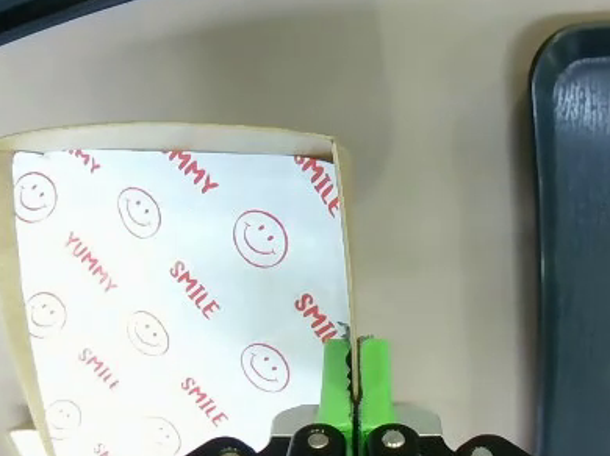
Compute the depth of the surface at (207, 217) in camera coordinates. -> The surface at (207, 217) sits 15.5 cm from the camera.
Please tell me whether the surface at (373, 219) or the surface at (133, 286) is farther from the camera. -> Given the surface at (373, 219) and the surface at (133, 286), the farther one from the lens is the surface at (373, 219).
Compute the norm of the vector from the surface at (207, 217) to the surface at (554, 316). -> In the real scene, the surface at (207, 217) and the surface at (554, 316) are separated by 24.4 cm, point to point.
